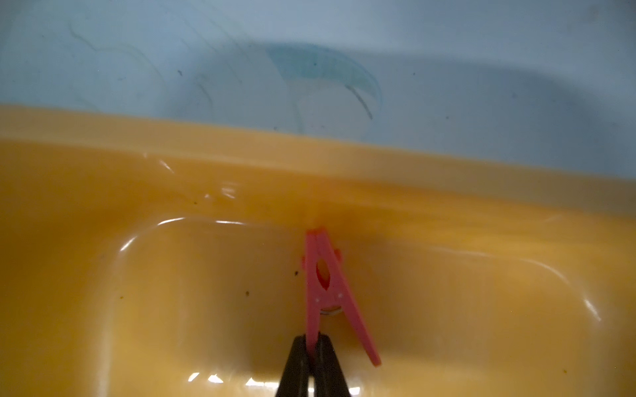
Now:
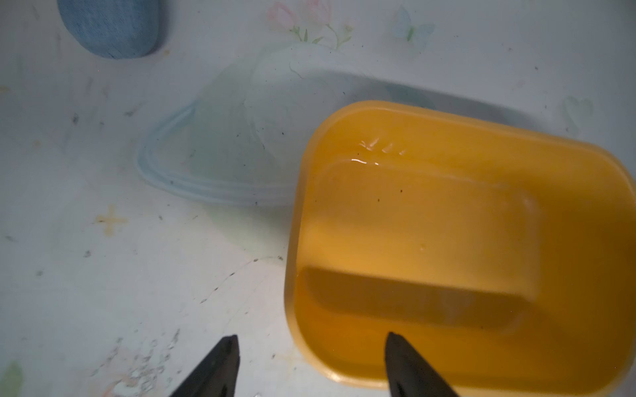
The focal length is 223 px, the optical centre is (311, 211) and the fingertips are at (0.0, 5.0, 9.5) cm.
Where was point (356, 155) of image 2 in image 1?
[196, 207]
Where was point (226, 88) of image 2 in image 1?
out of view
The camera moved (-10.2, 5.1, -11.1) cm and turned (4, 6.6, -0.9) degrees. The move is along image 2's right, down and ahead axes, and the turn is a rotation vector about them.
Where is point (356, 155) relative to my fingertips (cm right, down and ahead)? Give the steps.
Match in image 1: (196, 207)
Lens distortion: small
With the camera's turn undone = (196, 207) rotated by (-4, -6.6, 0.9) degrees = (161, 221)
Parallax in x = 161 − 356 = -195 px
Pixels from centre = 161 − 311 = -150 px
Depth = (focal length × move right − pixels from centre × move ahead) ÷ parallax = (223 × (-10.2) − (-150) × (-11.1)) ÷ (-195) = (-2274.6 − 1665) ÷ (-195) = -3939.6 ÷ (-195) = 20.2 cm
Right of the camera ≈ 4.2 cm
Down from the camera ≈ -4.7 cm
Offset = (right, down, depth) − fingertips = (4.2, -4.7, 20.2) − (0.0, 5.0, 9.5) = (4.2, -9.7, 10.7) cm
Between the fingers? no
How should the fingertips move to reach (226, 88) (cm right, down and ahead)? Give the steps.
Match in image 1: out of view, so can't triangulate
Depth ≈ 19.8 cm
Right of the camera ≈ -7.5 cm
Down from the camera ≈ -10.3 cm
Offset = (right, down, depth) − fingertips = (-7.5, -10.3, 19.8) − (0.0, 5.0, 9.5) = (-7.5, -15.3, 10.3) cm
Between the fingers? no
